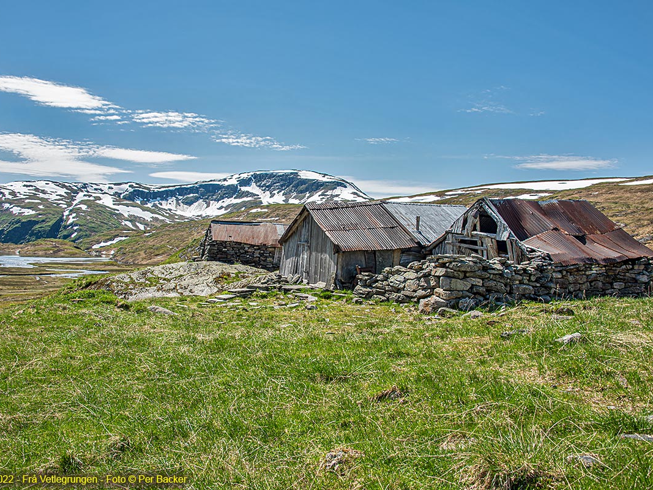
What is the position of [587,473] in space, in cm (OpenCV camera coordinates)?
(247, 217, 389)

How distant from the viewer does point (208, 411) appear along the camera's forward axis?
5.95m

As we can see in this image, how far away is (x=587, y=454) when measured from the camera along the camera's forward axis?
4.20 meters

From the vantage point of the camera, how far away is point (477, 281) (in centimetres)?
1451

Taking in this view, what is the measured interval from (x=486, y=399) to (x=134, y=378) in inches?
240

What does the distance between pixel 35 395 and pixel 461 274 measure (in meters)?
12.5

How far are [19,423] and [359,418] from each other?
5050mm

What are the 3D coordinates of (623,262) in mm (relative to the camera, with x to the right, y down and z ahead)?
(12012, 713, 16593)

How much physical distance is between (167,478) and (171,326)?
26.1ft

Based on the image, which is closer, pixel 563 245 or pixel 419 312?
pixel 419 312

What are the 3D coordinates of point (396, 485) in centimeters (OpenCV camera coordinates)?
(72, 247, 418)

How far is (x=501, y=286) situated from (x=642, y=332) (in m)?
6.90

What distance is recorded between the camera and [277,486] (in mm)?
4295

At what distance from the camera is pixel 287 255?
91.4 ft

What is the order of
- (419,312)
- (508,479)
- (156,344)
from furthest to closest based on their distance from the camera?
(419,312) → (156,344) → (508,479)

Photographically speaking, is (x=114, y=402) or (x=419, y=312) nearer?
(x=114, y=402)

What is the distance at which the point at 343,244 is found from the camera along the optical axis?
902 inches

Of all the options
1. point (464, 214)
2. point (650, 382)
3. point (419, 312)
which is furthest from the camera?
point (464, 214)

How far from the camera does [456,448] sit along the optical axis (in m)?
4.60

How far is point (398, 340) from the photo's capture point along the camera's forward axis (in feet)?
30.4

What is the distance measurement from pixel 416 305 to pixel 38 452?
1276 cm

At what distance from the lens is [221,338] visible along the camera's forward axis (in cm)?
995

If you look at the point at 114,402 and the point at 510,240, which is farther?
the point at 510,240
